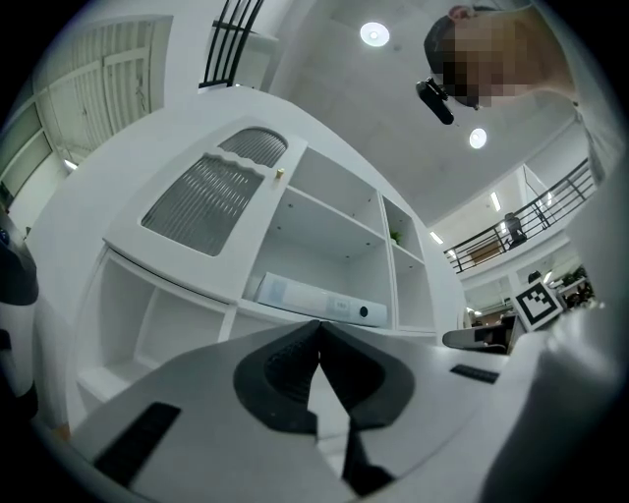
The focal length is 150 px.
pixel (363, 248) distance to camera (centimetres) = 55.6
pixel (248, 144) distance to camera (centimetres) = 37.0
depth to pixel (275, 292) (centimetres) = 25.5
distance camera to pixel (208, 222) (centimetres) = 24.0
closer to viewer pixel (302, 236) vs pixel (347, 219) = pixel (347, 219)
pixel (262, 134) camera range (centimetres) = 42.5
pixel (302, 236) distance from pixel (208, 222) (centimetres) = 34.2
